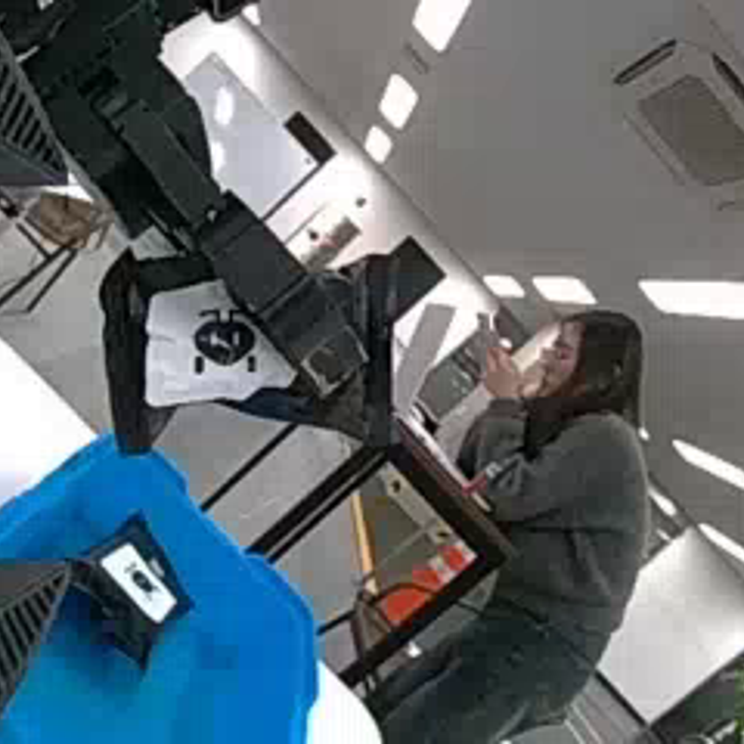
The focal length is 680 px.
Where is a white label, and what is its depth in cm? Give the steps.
Pixel: (128, 568)
Opposite edges: (114, 553), (168, 613)
Span in the image = sqrt((168 - 114)^2 + (613 - 553)^2) = 81 px
Real span ≈ 6.1 cm
Depth = focal length * real span / span in the image = 680 * 6.1 / 81 = 51.2 cm
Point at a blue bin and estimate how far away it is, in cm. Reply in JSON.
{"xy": [224, 689], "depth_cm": 51.0}
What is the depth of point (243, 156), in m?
6.503
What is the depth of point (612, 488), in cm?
128.4
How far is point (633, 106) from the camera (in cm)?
312.7
